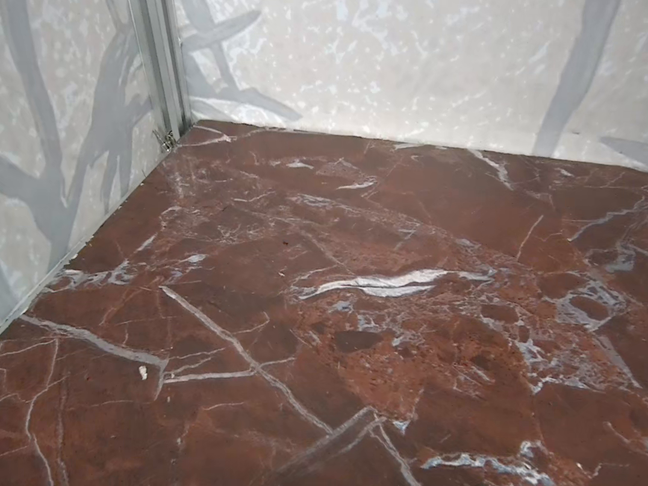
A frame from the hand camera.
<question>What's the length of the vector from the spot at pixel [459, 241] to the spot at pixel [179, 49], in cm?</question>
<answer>Straight line: 34.1 centimetres.</answer>
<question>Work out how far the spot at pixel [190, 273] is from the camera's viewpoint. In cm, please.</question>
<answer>Looks like 26.8 centimetres.</answer>
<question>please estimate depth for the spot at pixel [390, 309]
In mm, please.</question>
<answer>Roughly 257 millimetres.</answer>
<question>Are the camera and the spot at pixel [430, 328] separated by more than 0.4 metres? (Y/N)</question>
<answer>N</answer>
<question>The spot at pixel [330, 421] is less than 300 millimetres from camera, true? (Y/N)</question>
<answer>Y</answer>
